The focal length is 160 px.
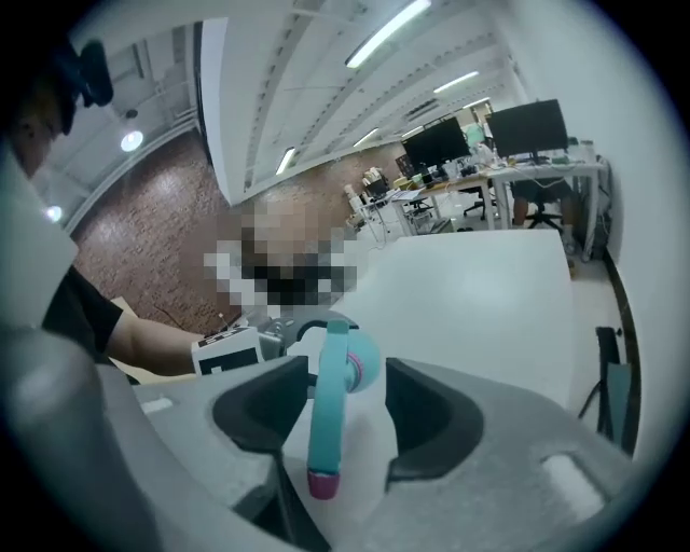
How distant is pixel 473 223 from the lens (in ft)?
5.922

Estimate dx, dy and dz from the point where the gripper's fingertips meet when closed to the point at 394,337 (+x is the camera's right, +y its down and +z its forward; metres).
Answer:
(0.109, 0.077, 0.225)

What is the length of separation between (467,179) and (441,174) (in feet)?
1.110

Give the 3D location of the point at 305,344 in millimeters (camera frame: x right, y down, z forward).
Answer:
(-123, 200, 458)

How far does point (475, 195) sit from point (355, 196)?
388.6 centimetres

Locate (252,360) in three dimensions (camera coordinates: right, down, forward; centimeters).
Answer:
(-8.6, 7.6, 12.7)

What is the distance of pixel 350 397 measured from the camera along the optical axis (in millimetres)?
263

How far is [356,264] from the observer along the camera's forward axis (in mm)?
2651

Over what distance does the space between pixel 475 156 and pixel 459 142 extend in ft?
0.720

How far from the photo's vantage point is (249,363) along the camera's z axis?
4.91 inches

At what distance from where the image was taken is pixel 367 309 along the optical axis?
1.489 feet

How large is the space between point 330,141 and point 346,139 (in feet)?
1.784

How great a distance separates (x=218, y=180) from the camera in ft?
9.366

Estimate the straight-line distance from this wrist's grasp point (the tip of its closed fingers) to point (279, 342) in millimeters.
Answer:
76

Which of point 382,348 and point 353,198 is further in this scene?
point 353,198

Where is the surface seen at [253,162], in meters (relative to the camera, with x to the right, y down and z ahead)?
(-1.922, -2.390, 2.676)

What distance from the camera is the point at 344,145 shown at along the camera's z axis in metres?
4.623

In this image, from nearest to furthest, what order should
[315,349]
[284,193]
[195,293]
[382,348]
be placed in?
[382,348], [315,349], [195,293], [284,193]

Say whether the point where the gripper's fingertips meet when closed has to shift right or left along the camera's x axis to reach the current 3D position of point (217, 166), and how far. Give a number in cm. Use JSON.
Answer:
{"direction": "left", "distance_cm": 230.6}

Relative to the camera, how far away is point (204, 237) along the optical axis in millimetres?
3280

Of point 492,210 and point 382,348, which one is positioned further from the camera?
point 492,210

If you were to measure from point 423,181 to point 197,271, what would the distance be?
16.165 ft

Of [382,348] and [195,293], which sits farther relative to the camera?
[195,293]

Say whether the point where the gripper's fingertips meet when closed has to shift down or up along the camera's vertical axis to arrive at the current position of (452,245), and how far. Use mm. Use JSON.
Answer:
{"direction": "up", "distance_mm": 160}

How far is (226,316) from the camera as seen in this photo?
3682 millimetres

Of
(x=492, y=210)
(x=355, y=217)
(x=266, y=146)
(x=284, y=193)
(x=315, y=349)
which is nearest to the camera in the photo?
(x=315, y=349)

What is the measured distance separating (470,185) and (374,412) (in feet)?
5.221
